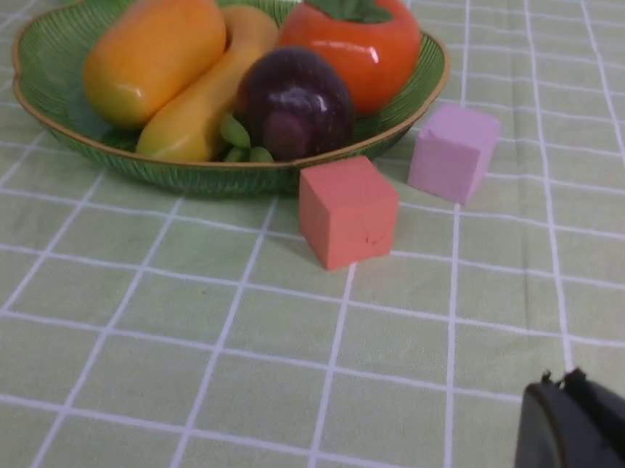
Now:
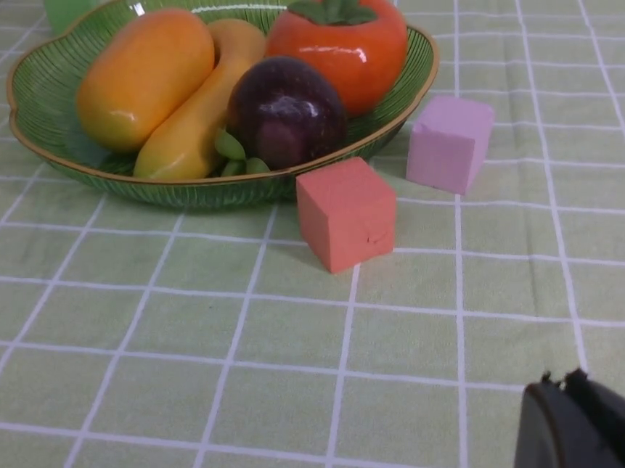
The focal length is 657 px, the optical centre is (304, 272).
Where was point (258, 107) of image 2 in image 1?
[268, 95]
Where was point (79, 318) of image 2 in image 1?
[69, 291]
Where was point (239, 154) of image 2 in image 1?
[244, 142]
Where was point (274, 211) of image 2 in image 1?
[274, 203]
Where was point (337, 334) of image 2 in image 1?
[329, 330]
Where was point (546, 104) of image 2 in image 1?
[549, 124]
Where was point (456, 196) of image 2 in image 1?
[455, 206]
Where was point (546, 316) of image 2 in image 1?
[537, 330]
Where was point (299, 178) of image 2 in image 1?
[303, 171]
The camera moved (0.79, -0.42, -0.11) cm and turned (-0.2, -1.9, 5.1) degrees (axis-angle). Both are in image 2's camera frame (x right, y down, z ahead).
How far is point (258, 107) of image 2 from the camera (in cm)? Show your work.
Same point in image 1: (268, 95)
Lens distortion: small
With the camera's turn undone = (268, 95) rotated by (0.2, 1.9, -5.1) degrees = (274, 96)
Disparity in x = 274 - 258 = 16 px
Pixels from centre = 274 - 304 = -30 px
Depth = (focal length · move right - pixels from centre · move ahead) / disparity = (657 · 0.79 - (-30) · (-0.11)) / 16 = (519.03 - 3.3) / 16 = 515.73 / 16 = 32.2 cm
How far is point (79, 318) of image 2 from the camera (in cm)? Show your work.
Same point in image 1: (69, 291)
Lens distortion: small
With the camera's turn undone = (69, 291) rotated by (0.2, 1.9, -5.1) degrees = (96, 308)
Disparity in x = 96 - 79 = 17 px
Pixels from centre = 96 - 304 = -208 px
Depth = (focal length · move right - pixels from centre · move ahead) / disparity = (657 · 0.79 - (-208) · (-0.11)) / 17 = (519.03 - 22.88) / 17 = 496.15 / 17 = 29.2 cm
